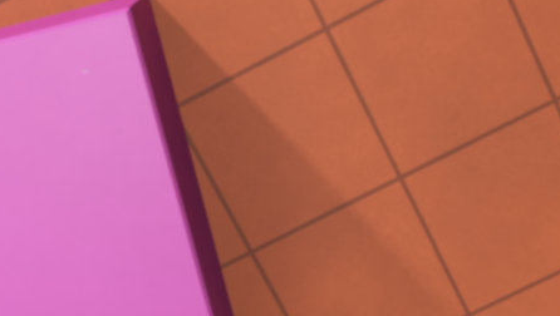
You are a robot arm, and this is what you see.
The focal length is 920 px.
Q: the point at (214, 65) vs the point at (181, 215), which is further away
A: The point at (214, 65) is more distant.
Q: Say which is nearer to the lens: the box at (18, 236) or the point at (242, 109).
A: Going with the box at (18, 236).
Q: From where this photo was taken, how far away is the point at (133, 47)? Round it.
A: Somewhere near 7 in.
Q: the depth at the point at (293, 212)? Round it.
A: It's about 9 in away.
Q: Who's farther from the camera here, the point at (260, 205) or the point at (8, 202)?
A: The more distant is the point at (260, 205).
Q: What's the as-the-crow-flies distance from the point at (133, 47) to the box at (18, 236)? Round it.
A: Around 2 in, point to point.
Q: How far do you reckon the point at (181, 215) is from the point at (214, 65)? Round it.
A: About 2 in apart.
